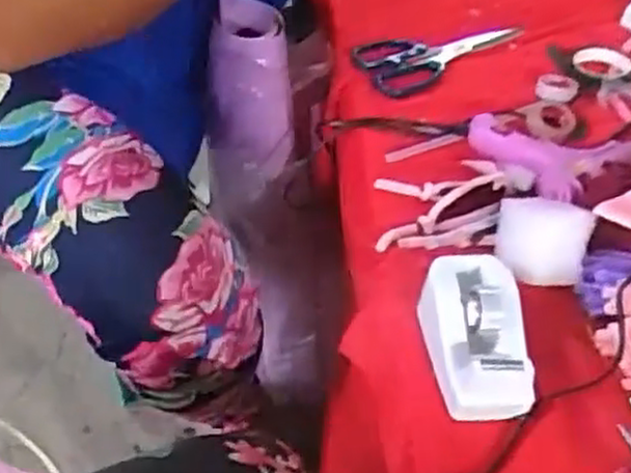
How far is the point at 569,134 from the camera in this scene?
27.61 inches

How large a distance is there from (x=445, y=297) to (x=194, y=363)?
21.2 centimetres

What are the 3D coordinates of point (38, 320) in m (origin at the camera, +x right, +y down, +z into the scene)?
(-0.401, 0.121, 1.104)

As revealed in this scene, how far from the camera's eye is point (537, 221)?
22.52 inches

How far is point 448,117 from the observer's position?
706 mm

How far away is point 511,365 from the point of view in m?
0.494

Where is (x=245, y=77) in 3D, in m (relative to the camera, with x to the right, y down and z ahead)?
(-0.067, -0.148, 0.738)

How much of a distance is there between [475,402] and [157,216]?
273 mm

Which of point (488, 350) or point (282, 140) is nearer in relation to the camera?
point (488, 350)

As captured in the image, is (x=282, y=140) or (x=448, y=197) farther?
(x=282, y=140)

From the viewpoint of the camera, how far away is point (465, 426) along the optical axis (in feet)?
1.654

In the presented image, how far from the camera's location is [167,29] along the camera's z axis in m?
0.715

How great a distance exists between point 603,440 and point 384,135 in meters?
0.299

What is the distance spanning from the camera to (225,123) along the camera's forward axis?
784 millimetres

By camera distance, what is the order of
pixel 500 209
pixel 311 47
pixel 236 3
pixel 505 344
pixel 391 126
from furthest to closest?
pixel 311 47
pixel 236 3
pixel 391 126
pixel 500 209
pixel 505 344

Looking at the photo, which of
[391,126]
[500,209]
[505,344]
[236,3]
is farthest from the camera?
[236,3]

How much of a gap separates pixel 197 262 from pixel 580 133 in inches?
13.39

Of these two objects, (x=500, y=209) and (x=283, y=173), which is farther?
(x=283, y=173)

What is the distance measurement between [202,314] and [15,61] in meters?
0.256

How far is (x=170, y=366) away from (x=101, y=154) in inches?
7.15

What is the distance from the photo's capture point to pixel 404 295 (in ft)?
1.873

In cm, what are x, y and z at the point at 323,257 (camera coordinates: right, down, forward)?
(0.5, 2.4, 88.4)

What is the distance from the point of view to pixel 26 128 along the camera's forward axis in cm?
63.8
